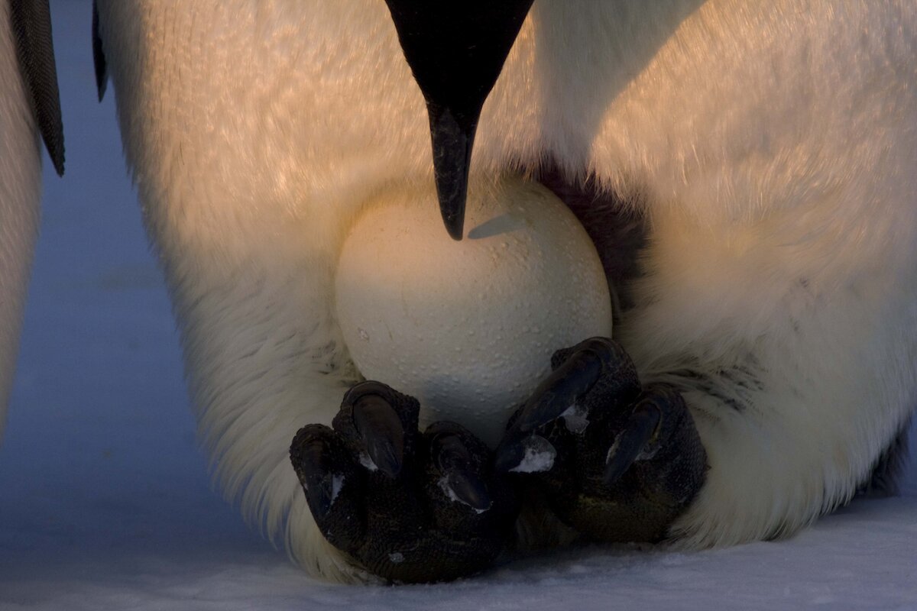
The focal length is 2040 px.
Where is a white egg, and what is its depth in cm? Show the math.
Location: (469, 299)
Edge pixels: (340, 318), (604, 278)
Size in pixels = √((604 − 340)² + (318 − 278)²) = 267 px
True size ≈ 8.2 cm
Distance from the camera = focal length × true size / size in pixels = 2040 × 8.2 / 267 = 62.7 cm
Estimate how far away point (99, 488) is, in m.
0.758
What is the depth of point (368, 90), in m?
0.617
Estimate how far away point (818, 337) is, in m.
0.631
